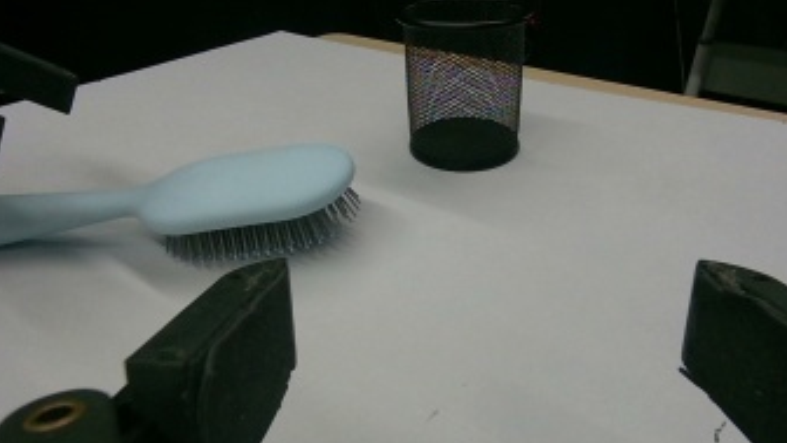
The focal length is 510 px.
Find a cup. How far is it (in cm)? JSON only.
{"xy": [464, 29], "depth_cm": 29.5}
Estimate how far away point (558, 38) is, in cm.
190.8
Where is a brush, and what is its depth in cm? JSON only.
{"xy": [249, 205], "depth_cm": 26.0}
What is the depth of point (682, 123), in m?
0.416
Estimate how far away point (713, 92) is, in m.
1.598
